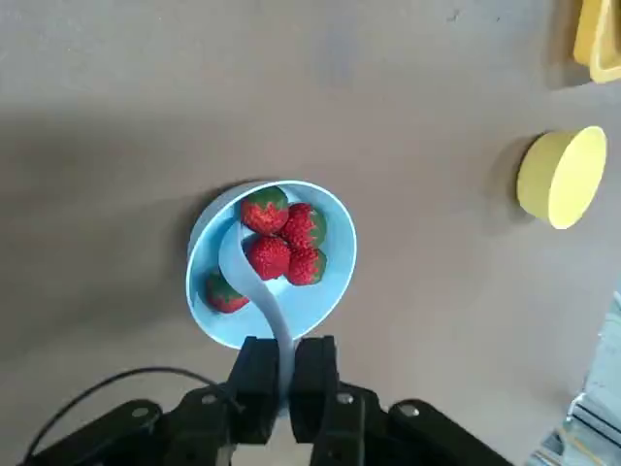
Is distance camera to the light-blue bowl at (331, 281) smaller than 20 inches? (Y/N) Y
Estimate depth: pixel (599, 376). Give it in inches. 89.3 inches
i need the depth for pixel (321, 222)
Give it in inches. 10.3 inches
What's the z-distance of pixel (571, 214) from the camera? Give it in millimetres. 454 millimetres
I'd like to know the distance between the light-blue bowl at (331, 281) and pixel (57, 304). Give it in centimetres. 17.7 centimetres
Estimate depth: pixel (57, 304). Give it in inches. 8.7 inches
